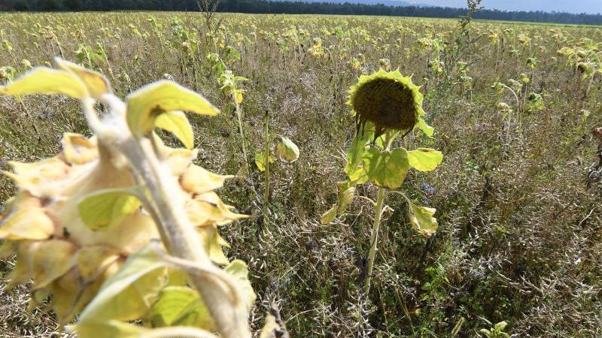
(1) How far should the jaws open to grab the green leaf at (162, 104)?
Solution: 3.9 cm
(2) Which one is farther, camera-wise: the sunflower stem at (266, 170) or the drooping leaf at (129, 289)?
Solution: The sunflower stem
(3) Which is the closer of the two, the sunflower plant at (377, 150) or the green leaf at (162, 104)?
Solution: The green leaf
